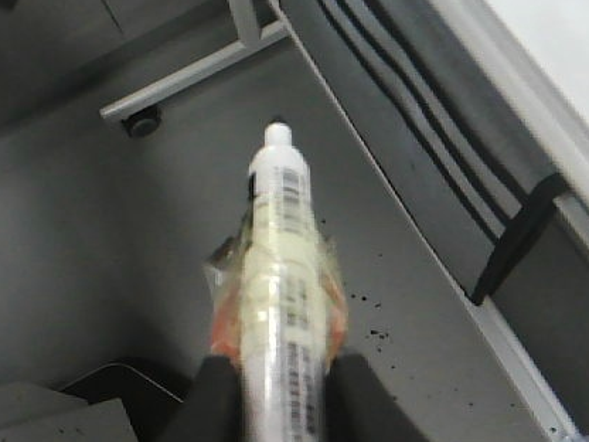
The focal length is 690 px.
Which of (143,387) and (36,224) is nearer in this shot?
(143,387)

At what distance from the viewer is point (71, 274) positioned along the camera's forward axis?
45.53 inches

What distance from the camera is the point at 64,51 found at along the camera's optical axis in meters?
1.123

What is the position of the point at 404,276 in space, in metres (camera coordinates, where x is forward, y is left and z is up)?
(1.096, -0.173, -0.088)

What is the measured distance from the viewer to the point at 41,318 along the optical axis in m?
1.135

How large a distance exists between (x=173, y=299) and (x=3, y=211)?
0.351 meters

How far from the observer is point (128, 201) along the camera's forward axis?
46.85 inches

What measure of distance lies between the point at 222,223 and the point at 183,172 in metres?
0.120

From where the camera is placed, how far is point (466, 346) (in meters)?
1.052

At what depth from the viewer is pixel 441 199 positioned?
0.543m

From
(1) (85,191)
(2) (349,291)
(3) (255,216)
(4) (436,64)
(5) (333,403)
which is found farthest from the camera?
(1) (85,191)

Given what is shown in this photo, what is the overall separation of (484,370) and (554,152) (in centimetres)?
82.4

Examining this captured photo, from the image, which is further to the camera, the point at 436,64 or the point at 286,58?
the point at 286,58

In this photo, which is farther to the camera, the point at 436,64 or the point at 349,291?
the point at 349,291

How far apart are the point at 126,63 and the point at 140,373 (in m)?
0.549

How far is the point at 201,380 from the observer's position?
0.103 meters

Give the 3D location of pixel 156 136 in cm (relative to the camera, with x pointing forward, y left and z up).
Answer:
(122.4, 24.5, 14.9)

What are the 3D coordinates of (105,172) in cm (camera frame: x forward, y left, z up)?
(121.2, 33.1, 8.6)

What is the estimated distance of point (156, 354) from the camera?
1096 mm

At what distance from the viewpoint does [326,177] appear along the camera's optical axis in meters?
1.163

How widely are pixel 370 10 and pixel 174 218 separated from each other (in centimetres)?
74.9

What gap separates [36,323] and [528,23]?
1028 millimetres

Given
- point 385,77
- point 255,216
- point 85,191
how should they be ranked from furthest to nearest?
point 85,191, point 385,77, point 255,216
